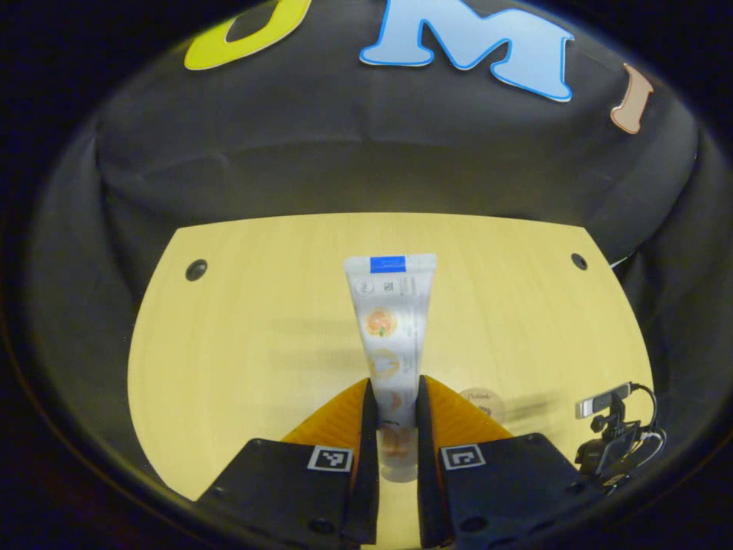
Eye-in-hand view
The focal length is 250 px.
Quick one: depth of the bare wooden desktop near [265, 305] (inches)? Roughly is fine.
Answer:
Somewhere near 16 inches.
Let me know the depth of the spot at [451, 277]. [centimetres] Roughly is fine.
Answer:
Depth: 43 centimetres.
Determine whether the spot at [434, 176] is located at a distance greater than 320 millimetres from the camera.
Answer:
yes
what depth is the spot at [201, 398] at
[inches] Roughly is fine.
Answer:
The spot at [201, 398] sits about 11 inches away.
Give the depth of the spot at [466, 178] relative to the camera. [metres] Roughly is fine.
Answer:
Around 0.45 metres.
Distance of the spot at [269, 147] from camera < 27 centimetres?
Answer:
no
